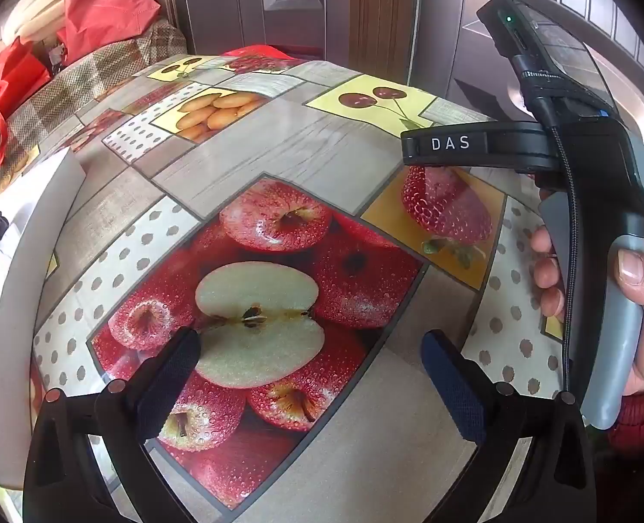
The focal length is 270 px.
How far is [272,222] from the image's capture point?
0.491 ft

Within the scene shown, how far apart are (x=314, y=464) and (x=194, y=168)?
0.683ft

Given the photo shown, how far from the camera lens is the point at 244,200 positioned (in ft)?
0.525

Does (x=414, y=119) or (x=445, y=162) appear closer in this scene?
(x=445, y=162)

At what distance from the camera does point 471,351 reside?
10.9cm

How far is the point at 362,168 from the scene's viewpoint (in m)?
0.177

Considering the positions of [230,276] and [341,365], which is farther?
[230,276]

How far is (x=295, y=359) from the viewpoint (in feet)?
0.361

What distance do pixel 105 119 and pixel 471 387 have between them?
0.509 metres

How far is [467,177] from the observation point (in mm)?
180

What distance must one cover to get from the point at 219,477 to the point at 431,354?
0.105 m

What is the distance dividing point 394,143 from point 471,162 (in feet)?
0.356

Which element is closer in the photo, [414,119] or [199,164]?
[199,164]

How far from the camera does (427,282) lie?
132 millimetres

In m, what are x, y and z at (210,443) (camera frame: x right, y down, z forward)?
(-0.047, 0.079, 0.087)

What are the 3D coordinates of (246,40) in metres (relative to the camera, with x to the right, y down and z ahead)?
(-0.233, -0.708, 0.604)

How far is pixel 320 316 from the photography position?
121 millimetres

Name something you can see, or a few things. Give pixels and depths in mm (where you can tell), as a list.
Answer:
- tablecloth (271, 151): 190 mm
- white box (25, 220)
